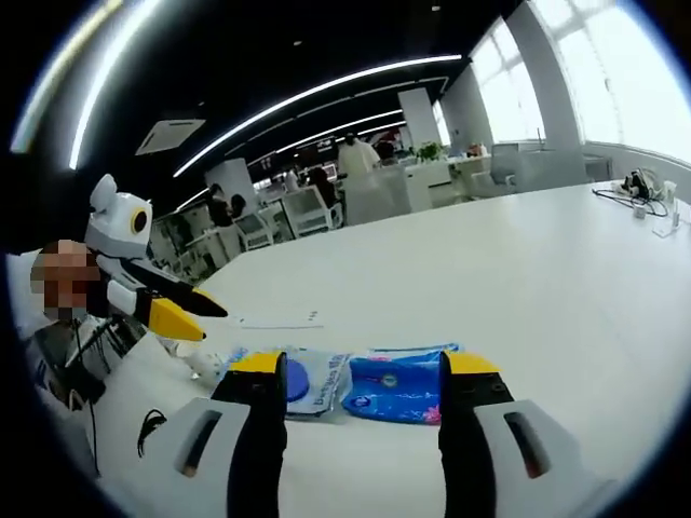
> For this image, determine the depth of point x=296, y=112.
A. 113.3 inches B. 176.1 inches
B.
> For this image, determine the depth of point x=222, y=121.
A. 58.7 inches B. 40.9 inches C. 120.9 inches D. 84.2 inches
C.
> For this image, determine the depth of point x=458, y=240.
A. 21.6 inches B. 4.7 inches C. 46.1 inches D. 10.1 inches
A.
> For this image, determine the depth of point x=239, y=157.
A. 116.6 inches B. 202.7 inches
B.
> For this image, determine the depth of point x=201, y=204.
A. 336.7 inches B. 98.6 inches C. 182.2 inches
C.
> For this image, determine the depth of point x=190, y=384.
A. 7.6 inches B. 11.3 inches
B.
